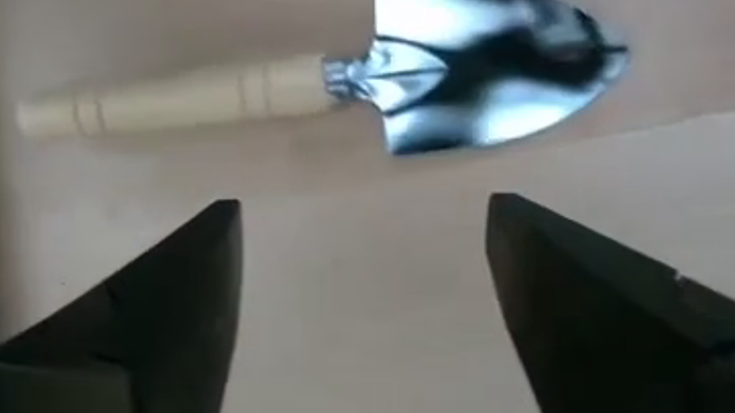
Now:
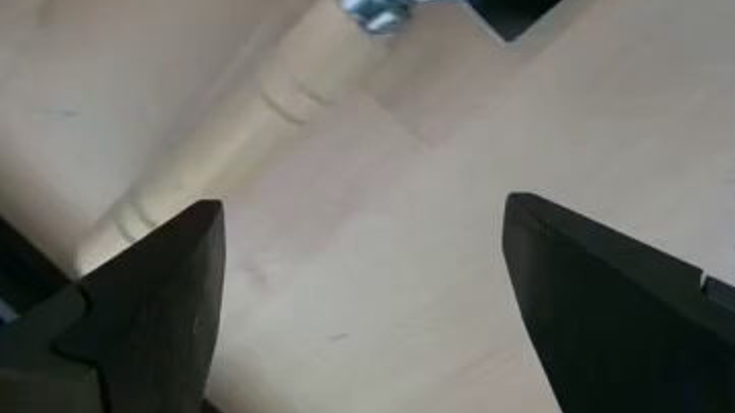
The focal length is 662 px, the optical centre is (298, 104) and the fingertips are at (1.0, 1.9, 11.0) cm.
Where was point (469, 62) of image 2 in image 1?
[364, 151]
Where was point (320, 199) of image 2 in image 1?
[214, 178]
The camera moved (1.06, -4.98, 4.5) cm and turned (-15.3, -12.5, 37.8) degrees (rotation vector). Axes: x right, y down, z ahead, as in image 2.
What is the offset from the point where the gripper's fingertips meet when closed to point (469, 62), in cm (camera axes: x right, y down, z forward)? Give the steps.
Same point in image 1: (364, 151)
Lens distortion: small
With the camera's turn undone = (364, 151) rotated by (15.3, 12.5, -37.8) degrees = (466, -121)
Disparity in y = -121 - 62 = -183 px
Pixels from centre = -121 - 104 = -225 px
Depth = (focal length · move down - pixels from centre · move ahead) / disparity = (662 · (-4.98) - (-225) · 4.5) / (-183) = (-3296.76 - (-1012.5)) / (-183) = -2284.26 / (-183) = 12.5 cm
Right of the camera = (x - centre x) · depth / focal length = (469 - 298) · 12.5 / 662 = 3.2 cm
Down from the camera = (y - centre y) · depth / focal length = (62 - 104) · 12.5 / 662 = -0.8 cm
Offset = (right, down, depth) - fingertips = (3.2, -0.8, 12.5) - (1.0, 1.9, 11.0) = (2.2, -2.7, 1.5) cm
Would the fingertips close on that exact spot? no
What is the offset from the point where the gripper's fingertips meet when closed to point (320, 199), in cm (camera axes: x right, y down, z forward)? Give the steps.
Same point in image 1: (214, 178)
Lens distortion: small
With the camera's turn undone = (214, 178) rotated by (15.3, 12.5, -37.8) degrees = (356, 2)
Disparity in y = 2 - 199 = -197 px
Pixels from centre = 2 - 104 = -102 px
Depth = (focal length · move down - pixels from centre · move ahead) / disparity = (662 · (-4.98) - (-102) · 4.5) / (-197) = (-3296.76 - (-459)) / (-197) = -2837.76 / (-197) = 14.4 cm
Right of the camera = (x - centre x) · depth / focal length = (320 - 298) · 14.4 / 662 = 0.5 cm
Down from the camera = (y - centre y) · depth / focal length = (199 - 104) · 14.4 / 662 = 2.1 cm
Offset = (right, down, depth) - fingertips = (0.5, 2.1, 14.4) - (1.0, 1.9, 11.0) = (-0.5, 0.2, 3.4) cm
Would the fingertips close on that exact spot? no
